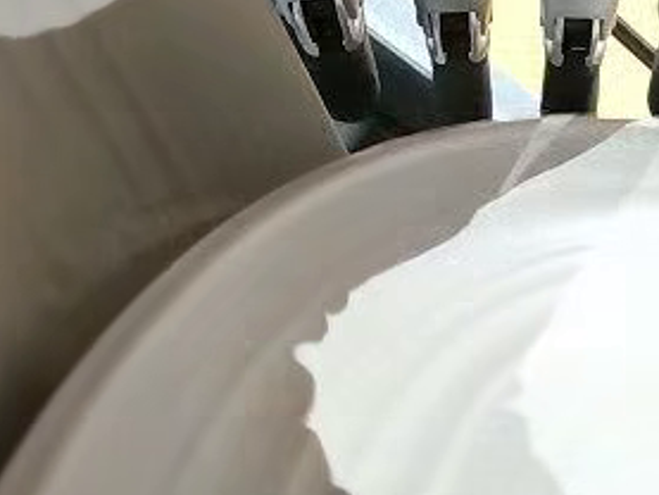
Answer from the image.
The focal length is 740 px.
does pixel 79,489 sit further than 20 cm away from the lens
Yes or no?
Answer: no
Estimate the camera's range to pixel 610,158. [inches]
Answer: It's about 5.1 in away.
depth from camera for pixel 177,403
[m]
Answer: Around 0.119 m.
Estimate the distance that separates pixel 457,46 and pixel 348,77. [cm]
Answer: About 2.2 cm, straight-line.
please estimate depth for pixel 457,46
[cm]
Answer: Roughly 14.0 cm.
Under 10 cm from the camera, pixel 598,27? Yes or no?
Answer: no
